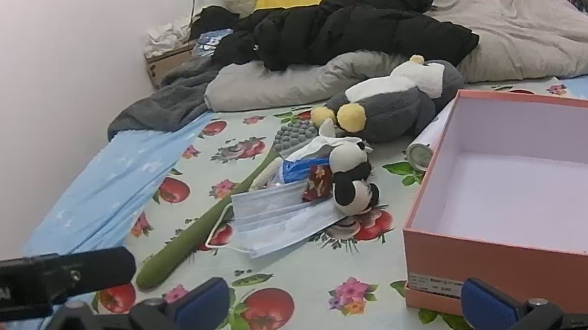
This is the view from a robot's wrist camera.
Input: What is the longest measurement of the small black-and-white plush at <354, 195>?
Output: Somewhere around 107 mm.
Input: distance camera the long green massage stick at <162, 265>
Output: Approximately 486 mm.
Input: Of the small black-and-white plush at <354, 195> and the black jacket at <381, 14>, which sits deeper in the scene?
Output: The black jacket is farther.
